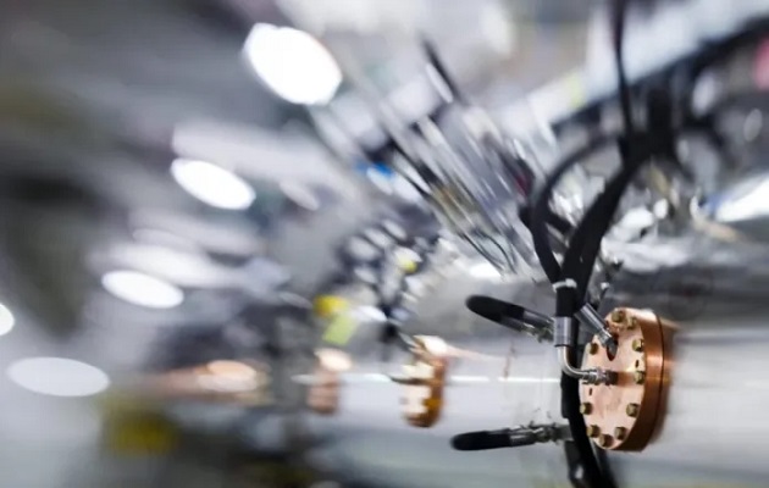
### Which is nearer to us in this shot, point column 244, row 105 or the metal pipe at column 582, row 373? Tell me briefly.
The nearer one is the metal pipe at column 582, row 373.

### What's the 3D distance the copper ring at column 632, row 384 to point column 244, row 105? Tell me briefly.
I get 24.7 inches.

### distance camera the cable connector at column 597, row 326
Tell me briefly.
It's 45.6 inches away.

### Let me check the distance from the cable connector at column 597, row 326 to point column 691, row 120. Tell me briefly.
approx 8.1 inches

